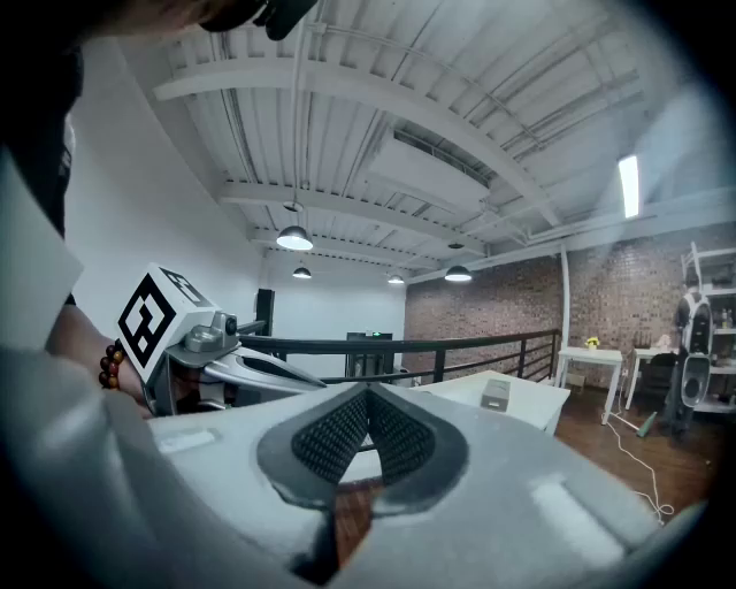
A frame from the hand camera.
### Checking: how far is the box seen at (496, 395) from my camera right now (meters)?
0.56

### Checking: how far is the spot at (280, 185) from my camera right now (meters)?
2.18

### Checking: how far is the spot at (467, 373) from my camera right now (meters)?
3.61

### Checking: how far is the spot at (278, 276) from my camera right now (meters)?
5.12

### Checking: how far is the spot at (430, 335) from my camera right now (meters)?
5.28

